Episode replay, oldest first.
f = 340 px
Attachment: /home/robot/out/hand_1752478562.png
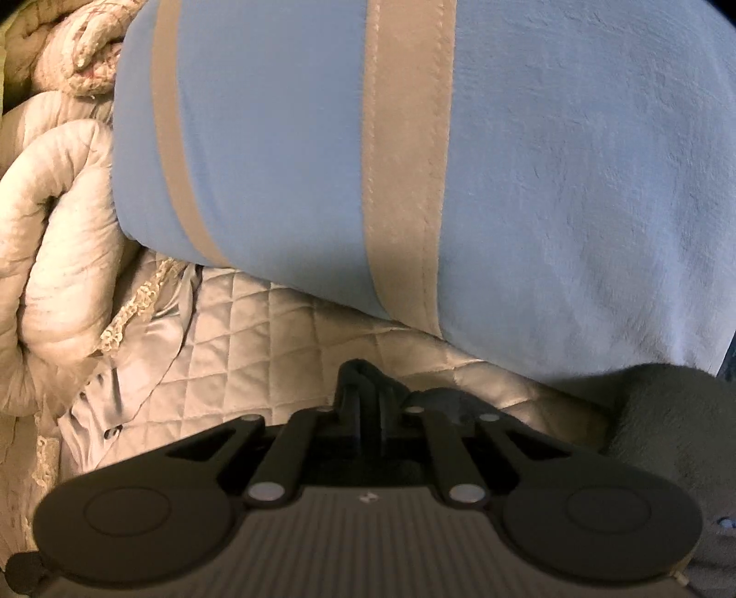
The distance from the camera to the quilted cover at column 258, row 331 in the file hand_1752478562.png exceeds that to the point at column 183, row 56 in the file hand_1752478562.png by 0.120 meters.
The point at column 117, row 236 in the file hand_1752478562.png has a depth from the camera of 0.314 meters.
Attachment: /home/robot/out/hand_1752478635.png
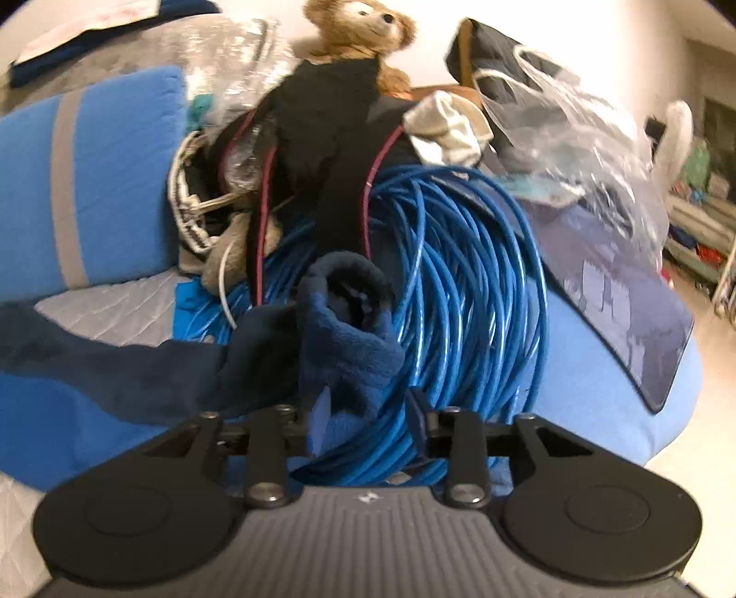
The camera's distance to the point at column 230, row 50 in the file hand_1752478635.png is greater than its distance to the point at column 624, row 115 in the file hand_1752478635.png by 0.070 meters.
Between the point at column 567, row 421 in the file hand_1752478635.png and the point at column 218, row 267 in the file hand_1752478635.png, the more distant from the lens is the point at column 218, row 267 in the file hand_1752478635.png.
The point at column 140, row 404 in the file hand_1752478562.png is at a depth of 0.254 meters.
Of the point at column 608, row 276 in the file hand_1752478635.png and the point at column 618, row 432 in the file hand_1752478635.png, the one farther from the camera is the point at column 608, row 276 in the file hand_1752478635.png.
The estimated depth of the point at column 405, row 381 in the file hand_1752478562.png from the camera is 0.213 meters.
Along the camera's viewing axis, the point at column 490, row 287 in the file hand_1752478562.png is 0.140 meters out.
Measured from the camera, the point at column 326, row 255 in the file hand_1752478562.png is 0.185 meters away.
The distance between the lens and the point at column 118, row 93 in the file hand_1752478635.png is 0.330 meters.
